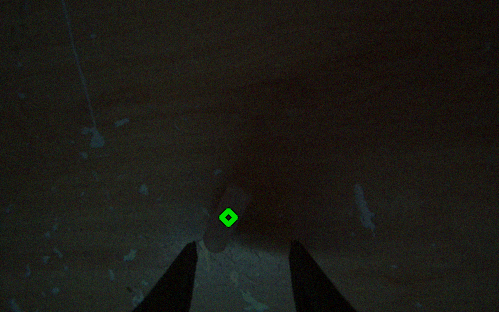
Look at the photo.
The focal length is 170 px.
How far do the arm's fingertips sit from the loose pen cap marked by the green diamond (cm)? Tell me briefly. roughly 1.9 cm
